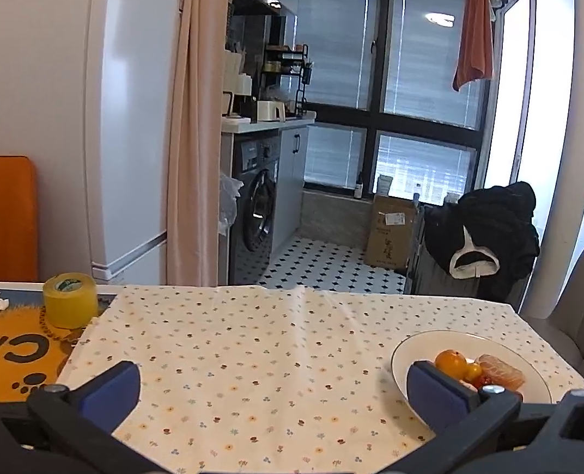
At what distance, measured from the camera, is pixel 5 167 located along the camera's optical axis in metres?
0.902

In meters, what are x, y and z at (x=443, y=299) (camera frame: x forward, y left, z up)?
(0.687, -0.273, -0.109)

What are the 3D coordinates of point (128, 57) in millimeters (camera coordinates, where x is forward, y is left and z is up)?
(926, 419, 477)

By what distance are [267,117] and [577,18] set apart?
1.577 m

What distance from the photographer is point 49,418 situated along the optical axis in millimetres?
70

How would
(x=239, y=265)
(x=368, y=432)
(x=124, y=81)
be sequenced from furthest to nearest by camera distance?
(x=239, y=265), (x=124, y=81), (x=368, y=432)

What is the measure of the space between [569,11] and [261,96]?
2130 millimetres

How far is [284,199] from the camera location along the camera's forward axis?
2.581 metres

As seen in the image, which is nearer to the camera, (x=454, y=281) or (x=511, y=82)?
(x=454, y=281)

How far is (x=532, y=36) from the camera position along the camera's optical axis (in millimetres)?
1642

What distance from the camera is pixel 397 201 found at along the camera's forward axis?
8.871ft

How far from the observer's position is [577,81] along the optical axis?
1.094 metres

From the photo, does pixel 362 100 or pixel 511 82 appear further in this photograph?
pixel 362 100

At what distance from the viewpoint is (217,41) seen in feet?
4.054

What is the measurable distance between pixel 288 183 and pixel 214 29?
4.731ft

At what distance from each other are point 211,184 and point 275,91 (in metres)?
1.730

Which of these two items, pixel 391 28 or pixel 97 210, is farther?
pixel 391 28

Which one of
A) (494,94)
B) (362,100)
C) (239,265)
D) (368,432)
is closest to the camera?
(368,432)

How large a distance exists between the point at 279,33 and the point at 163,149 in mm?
2063

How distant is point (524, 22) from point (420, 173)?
1.391m

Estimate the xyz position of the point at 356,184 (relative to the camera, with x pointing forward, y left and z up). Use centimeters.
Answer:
(299.9, -48.2, 39.7)

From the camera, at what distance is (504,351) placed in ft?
1.550

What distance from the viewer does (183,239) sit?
4.404ft
